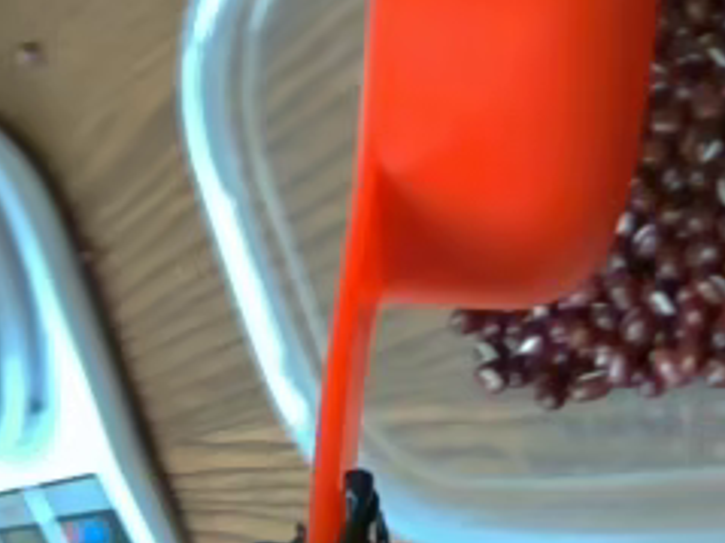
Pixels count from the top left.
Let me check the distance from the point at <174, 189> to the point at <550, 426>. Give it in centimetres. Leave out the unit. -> 15
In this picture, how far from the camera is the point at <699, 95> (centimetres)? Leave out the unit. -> 16
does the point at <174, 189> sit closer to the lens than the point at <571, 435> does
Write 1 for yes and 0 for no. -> 0
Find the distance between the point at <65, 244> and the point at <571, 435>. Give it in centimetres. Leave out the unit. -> 22
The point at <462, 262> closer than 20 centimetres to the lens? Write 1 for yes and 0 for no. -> 1
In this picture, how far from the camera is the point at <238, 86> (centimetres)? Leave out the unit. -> 18
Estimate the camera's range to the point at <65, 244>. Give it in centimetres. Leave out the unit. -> 37
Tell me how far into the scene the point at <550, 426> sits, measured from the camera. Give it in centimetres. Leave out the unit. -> 24
